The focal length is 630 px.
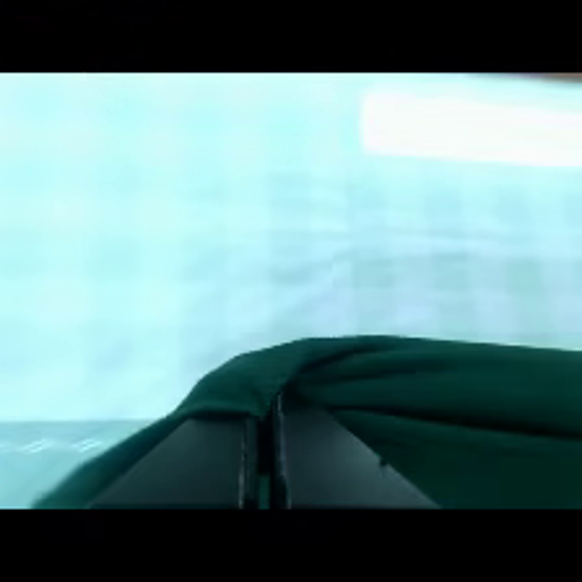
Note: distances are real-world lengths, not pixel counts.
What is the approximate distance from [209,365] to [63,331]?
118 millimetres

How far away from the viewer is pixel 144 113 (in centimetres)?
56.6

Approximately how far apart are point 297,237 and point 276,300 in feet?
0.210

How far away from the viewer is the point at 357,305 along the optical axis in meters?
0.554

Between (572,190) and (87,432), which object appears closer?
(87,432)

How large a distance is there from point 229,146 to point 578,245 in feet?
1.155

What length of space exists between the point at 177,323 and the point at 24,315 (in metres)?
0.119

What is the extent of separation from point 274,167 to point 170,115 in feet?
0.347

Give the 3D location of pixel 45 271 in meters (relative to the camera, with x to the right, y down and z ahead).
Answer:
(-0.182, -0.024, 0.504)

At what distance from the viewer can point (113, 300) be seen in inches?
20.02

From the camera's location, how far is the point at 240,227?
558 mm

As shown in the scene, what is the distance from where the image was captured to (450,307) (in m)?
0.570

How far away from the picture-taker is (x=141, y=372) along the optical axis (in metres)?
0.495

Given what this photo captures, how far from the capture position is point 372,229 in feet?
1.908

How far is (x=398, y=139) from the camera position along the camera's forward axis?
0.613 m

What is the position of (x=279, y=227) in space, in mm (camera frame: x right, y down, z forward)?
(7, -67, 566)

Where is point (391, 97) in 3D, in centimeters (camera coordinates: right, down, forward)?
(11.9, -20.4, 62.3)

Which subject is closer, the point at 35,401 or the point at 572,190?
the point at 35,401

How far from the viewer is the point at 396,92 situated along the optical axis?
626 millimetres

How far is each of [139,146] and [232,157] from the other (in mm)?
85
